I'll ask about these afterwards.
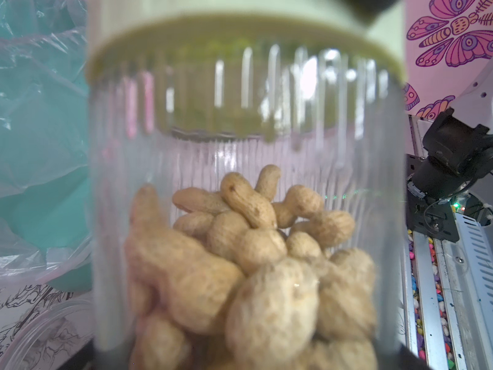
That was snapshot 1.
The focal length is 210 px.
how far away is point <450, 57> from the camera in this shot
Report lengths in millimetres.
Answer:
About 515 millimeters
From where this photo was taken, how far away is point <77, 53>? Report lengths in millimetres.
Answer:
About 137 millimeters
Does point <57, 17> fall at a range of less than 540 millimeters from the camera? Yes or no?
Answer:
Yes
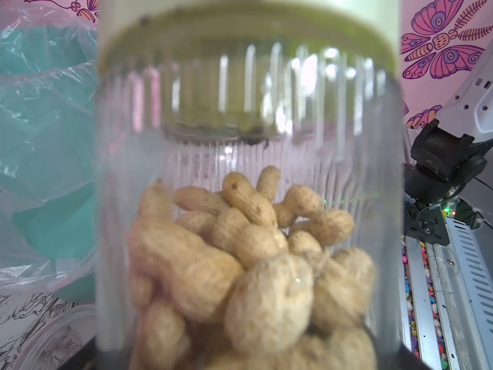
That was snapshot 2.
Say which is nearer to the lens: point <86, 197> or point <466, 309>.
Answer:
Point <86, 197>
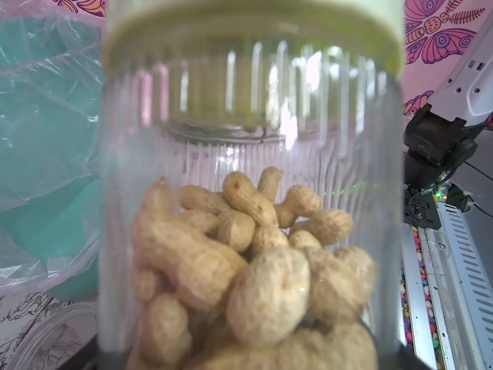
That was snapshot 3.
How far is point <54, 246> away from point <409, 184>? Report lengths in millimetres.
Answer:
About 538 millimeters
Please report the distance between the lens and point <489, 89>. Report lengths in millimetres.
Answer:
About 264 millimeters
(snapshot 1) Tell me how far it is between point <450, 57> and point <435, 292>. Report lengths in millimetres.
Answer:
About 546 millimeters
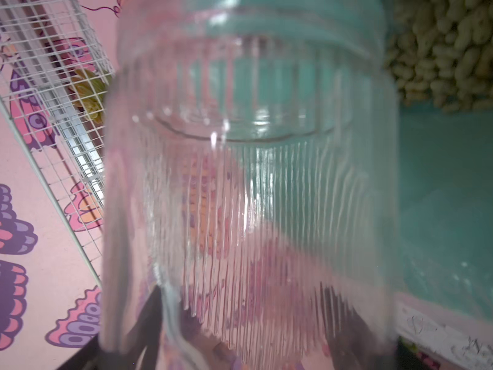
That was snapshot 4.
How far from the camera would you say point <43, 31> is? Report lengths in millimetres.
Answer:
About 338 millimeters
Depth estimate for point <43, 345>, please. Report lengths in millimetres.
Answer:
About 337 millimeters
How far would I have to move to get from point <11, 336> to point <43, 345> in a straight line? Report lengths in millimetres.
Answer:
About 45 millimeters
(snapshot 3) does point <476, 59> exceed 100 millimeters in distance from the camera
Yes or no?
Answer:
Yes
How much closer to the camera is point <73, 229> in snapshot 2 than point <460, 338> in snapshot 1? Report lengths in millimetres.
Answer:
67 millimeters
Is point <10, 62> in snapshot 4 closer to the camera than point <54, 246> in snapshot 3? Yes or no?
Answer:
No
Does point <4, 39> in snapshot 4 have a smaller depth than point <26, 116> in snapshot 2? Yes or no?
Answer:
No
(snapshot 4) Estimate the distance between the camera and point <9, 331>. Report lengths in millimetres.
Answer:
About 320 millimeters
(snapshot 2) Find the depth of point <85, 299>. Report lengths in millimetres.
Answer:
About 279 millimeters
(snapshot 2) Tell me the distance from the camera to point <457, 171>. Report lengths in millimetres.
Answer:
About 325 millimeters
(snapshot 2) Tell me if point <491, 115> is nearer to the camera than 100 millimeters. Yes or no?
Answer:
No
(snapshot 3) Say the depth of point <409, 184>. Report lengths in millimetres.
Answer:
About 402 millimeters
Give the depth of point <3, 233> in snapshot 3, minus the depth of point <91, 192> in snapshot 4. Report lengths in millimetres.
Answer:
-166 millimeters
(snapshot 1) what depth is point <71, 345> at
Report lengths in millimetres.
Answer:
About 243 millimeters
